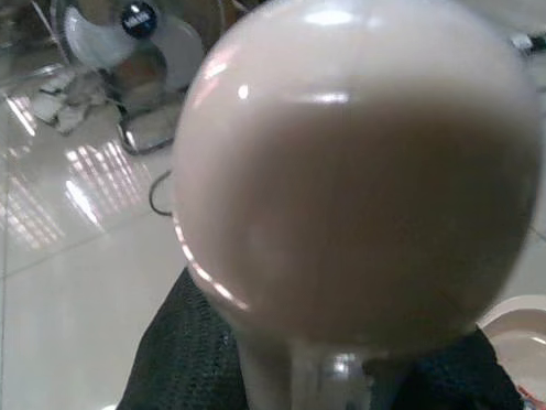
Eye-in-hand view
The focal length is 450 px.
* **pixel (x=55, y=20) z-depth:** 42.7 in
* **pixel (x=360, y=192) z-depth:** 1.9 in
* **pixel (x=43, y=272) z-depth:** 39.5 in
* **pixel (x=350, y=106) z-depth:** 1.9 in
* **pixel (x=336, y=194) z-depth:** 1.9 in
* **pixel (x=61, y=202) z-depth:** 45.4 in
